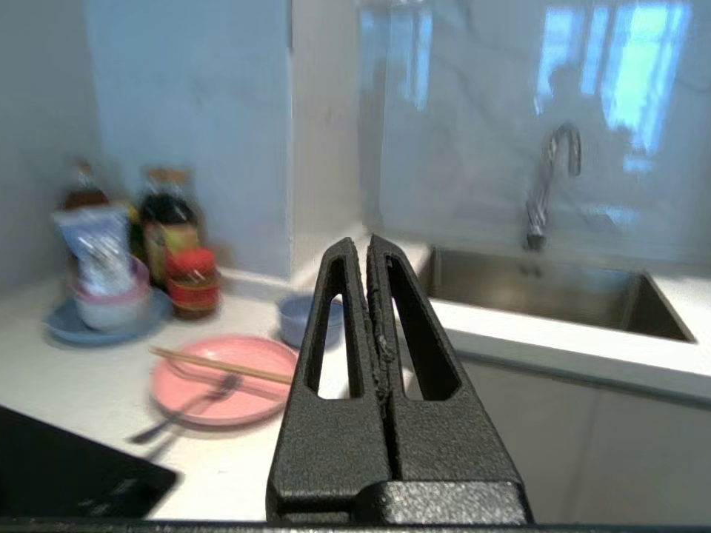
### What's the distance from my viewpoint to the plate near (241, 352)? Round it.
70 centimetres

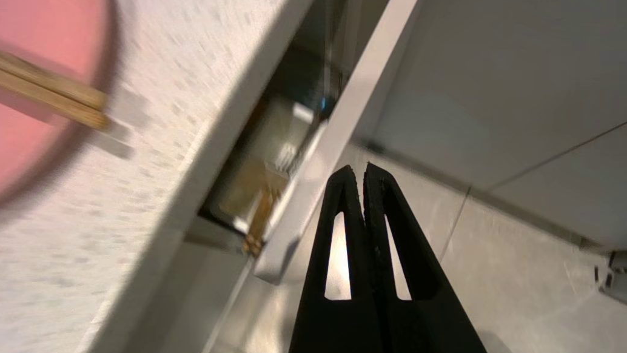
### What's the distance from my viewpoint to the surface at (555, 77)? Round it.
49 centimetres

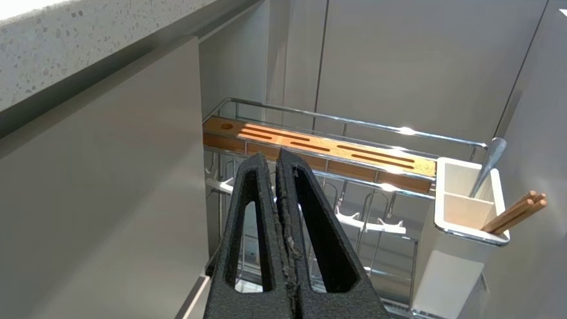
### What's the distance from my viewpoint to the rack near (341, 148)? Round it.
64 centimetres

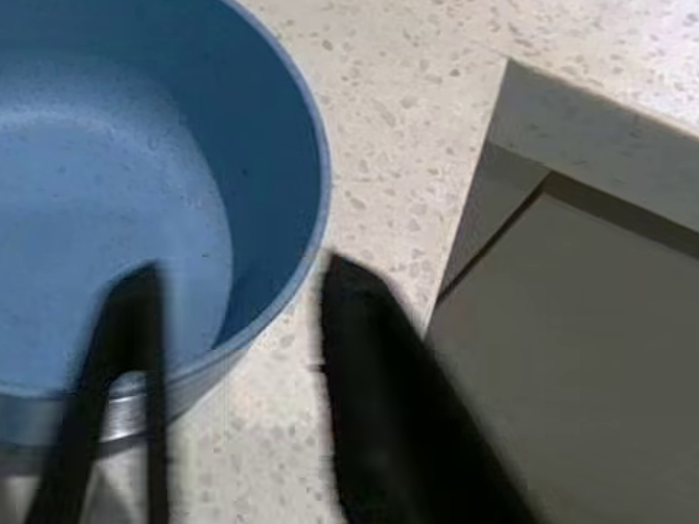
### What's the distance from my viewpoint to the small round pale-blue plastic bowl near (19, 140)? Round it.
24 centimetres

